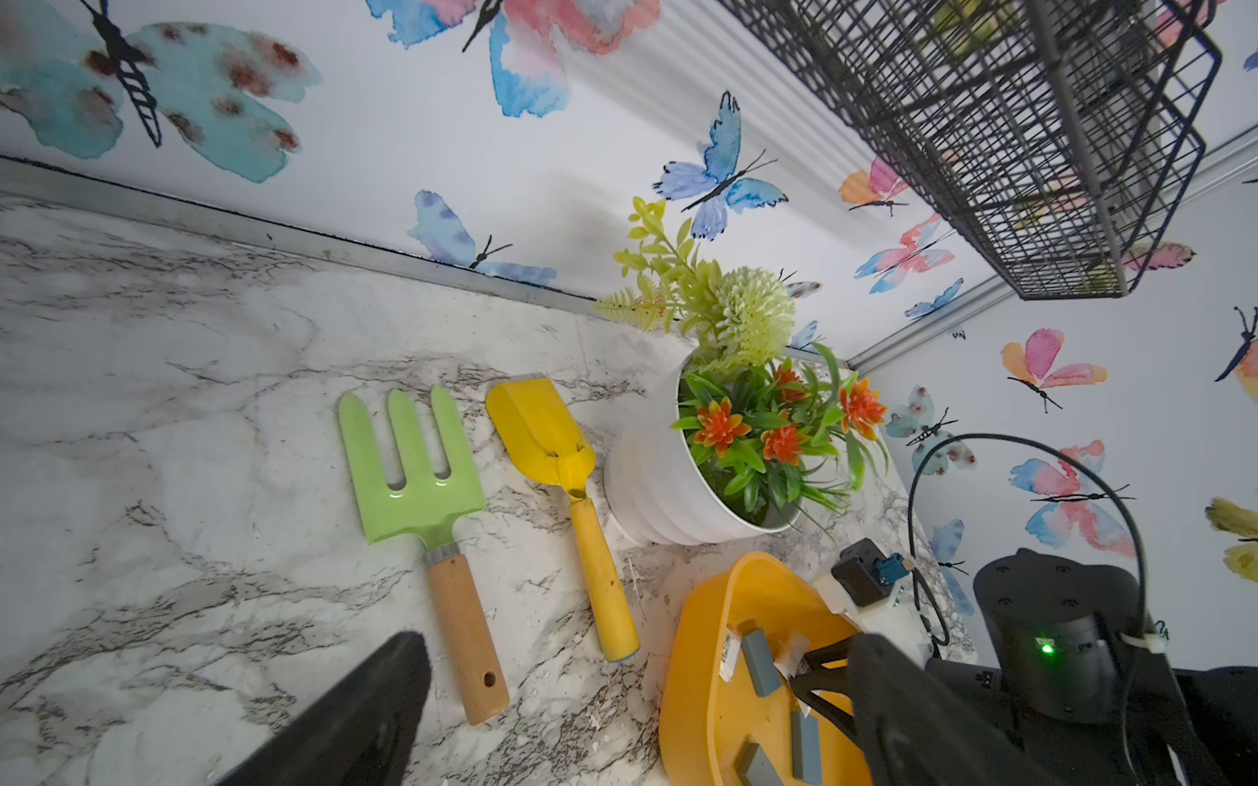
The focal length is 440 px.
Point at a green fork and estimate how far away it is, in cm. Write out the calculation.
Location: (421, 509)
Edges: (395, 390), (473, 723)
Size in pixels = √((473 - 395)² + (723 - 390)²) = 342 px
Physical size ≈ 18.9 cm
Depth = focal length · physical size / size in pixels = 440 · 18.9 / 342 = 24.3 cm
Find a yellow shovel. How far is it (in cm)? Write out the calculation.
Location: (552, 454)
Edges: (516, 381), (636, 631)
Size in pixels = √((636 - 516)² + (631 - 381)²) = 277 px
Physical size ≈ 18.9 cm
Depth = focal length · physical size / size in pixels = 440 · 18.9 / 277 = 30.0 cm
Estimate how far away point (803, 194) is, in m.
0.434
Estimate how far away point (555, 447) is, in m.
0.317
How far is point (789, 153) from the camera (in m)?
0.384
